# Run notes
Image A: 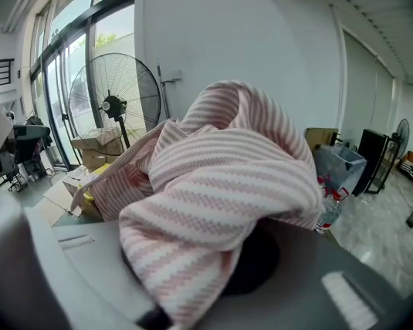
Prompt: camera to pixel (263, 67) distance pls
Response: 0.756 meters

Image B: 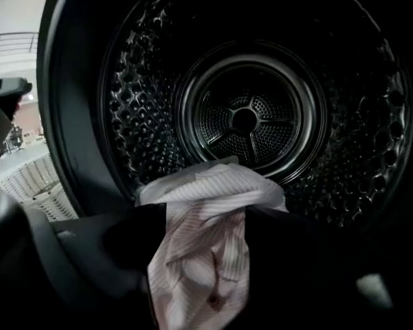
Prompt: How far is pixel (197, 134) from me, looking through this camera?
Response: 0.476 meters

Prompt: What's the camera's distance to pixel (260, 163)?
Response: 0.451 meters

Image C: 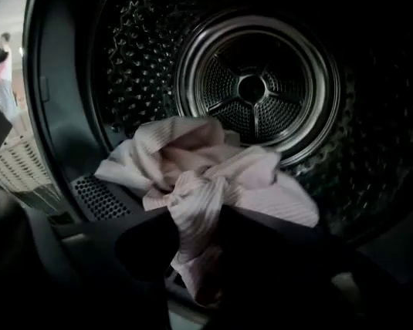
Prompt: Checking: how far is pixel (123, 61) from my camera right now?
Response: 0.163 meters

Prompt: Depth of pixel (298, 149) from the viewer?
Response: 0.336 meters

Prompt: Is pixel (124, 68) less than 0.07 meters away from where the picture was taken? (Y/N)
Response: N

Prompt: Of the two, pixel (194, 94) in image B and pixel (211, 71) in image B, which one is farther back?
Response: pixel (194, 94) in image B

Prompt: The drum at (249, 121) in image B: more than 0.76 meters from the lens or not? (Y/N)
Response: N

